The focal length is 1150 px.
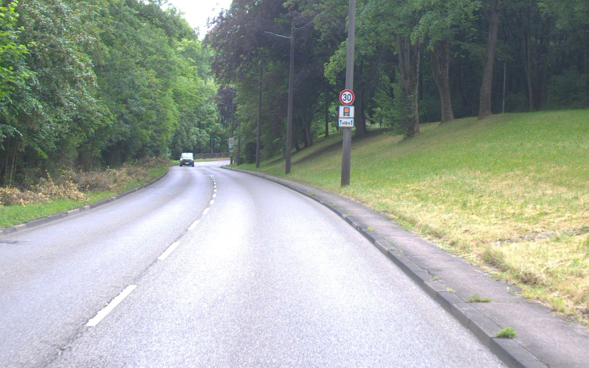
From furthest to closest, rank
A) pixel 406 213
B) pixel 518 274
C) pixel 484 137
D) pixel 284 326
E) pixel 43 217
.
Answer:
pixel 484 137, pixel 406 213, pixel 43 217, pixel 518 274, pixel 284 326

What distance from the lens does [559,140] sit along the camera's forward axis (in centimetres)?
3758

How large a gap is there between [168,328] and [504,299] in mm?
3531

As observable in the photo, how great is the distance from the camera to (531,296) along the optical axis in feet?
38.4

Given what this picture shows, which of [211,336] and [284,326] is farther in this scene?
[284,326]

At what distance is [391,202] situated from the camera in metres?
31.5

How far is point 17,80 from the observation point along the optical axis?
2790 centimetres

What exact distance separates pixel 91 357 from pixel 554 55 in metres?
71.1

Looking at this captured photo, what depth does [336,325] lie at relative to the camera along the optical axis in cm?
1029

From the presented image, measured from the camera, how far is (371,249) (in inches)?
728

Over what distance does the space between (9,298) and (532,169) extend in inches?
840

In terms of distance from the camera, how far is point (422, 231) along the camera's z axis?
21.5 metres

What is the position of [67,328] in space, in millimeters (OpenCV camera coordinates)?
(-1983, 1256, 10037)

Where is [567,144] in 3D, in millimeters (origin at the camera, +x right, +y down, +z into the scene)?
(8406, -1221, 35250)

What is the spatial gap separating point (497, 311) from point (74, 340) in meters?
3.86

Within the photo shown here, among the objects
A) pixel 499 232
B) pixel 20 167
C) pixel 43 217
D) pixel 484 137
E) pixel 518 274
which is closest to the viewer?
pixel 518 274

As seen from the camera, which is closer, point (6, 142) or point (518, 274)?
point (518, 274)

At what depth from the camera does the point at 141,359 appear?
8683 mm

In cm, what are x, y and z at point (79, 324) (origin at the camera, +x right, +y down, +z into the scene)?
(-192, 125, 1026)

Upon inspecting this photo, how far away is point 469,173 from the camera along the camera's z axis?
3473 cm

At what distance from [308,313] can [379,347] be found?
185cm

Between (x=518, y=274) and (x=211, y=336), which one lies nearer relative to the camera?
(x=211, y=336)

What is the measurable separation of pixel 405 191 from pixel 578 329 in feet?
80.5
